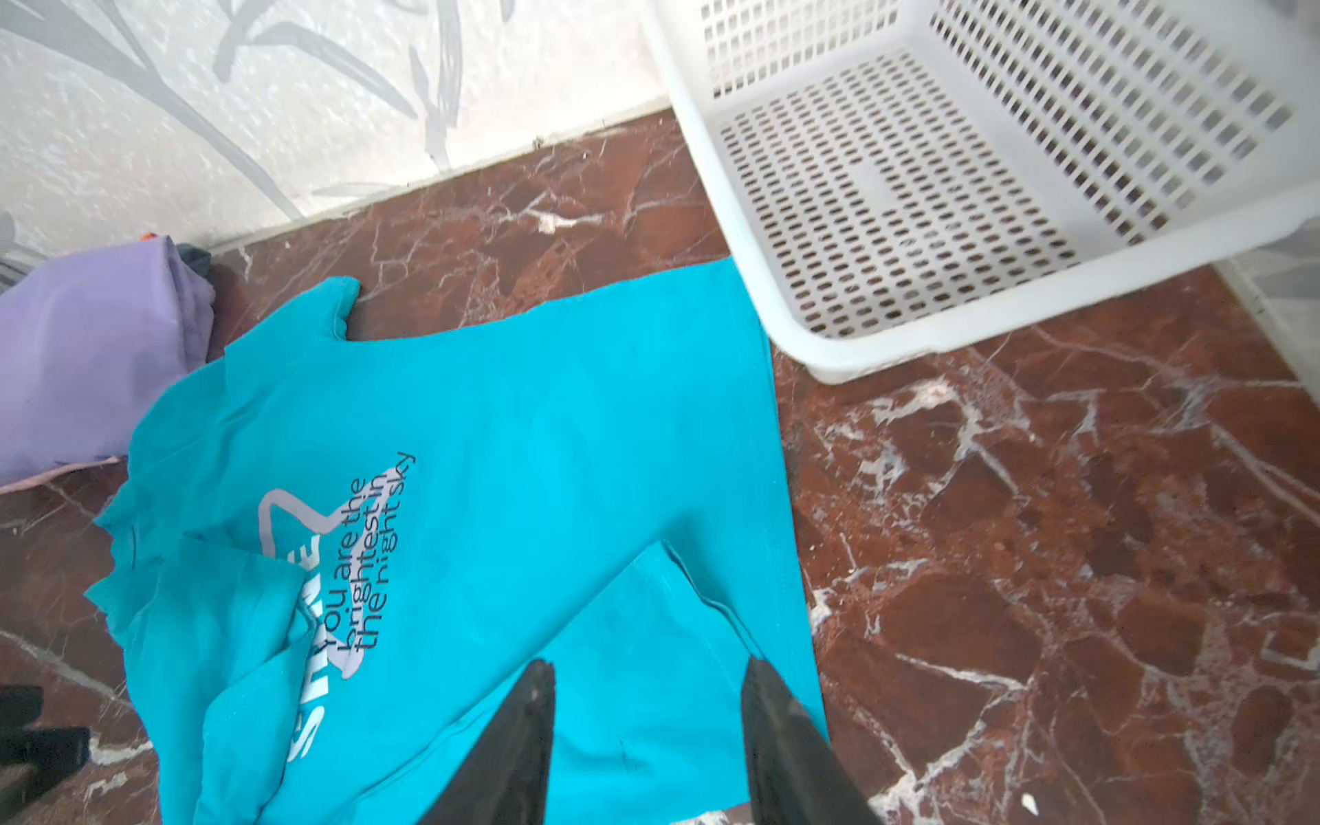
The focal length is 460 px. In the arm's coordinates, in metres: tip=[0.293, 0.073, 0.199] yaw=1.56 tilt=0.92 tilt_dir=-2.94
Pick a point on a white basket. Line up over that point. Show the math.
White basket: pixel (964, 167)
Going straight down, the gripper lands at: (730, 654)
Offset right in the picture ≈ 0.199 m
Offset up in the picture ≈ 0.304 m
Picture right, in the arm's axes = (cos(yaw), sin(yaw)) = (cos(1.56), sin(1.56)) = (0.011, 1.000)
Picture up, in the arm's axes = (-sin(yaw), cos(yaw)) = (-1.000, 0.011)
Move = offset right × picture right + offset up × picture up = 0.199 × (0.011, 1.000) + 0.304 × (-1.000, 0.011) = (-0.302, 0.202) m
Target = tip + move = (0.293, 0.073) + (-0.302, 0.202) = (-0.009, 0.275) m
Length of the move = √((-0.302)² + 0.202²) = 0.363 m
Lined up before the move (within 0.02 m)? 0.363 ≥ 0.02, so no
